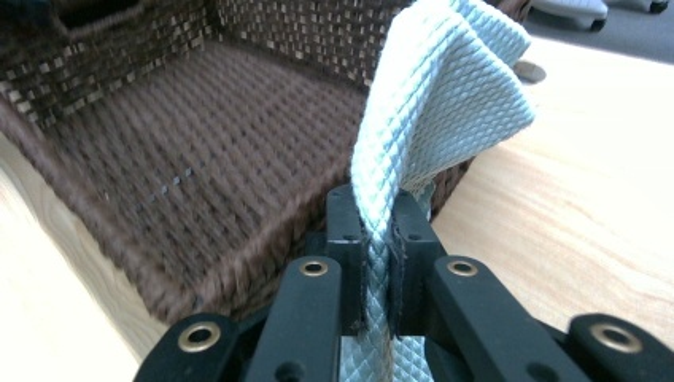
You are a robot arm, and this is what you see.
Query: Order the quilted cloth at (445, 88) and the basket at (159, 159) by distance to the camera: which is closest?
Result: The quilted cloth
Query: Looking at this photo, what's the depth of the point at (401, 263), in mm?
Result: Roughly 78 mm
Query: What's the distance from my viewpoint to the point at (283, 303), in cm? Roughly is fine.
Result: Roughly 6 cm
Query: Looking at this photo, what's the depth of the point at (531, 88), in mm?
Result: Roughly 340 mm
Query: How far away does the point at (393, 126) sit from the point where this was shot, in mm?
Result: Roughly 89 mm
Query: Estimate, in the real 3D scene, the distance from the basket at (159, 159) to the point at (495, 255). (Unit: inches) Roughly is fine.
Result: Roughly 11 in
